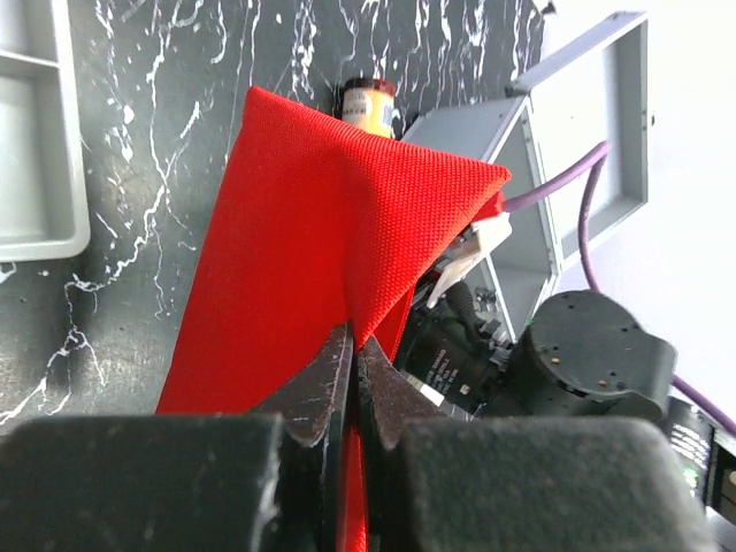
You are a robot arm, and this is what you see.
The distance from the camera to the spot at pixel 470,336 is 0.290 metres.
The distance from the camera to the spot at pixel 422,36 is 0.488 metres.
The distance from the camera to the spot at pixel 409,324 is 0.283 metres.
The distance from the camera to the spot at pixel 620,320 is 0.221 metres.
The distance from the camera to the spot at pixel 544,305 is 0.229 metres.
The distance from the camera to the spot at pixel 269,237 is 0.164 metres.
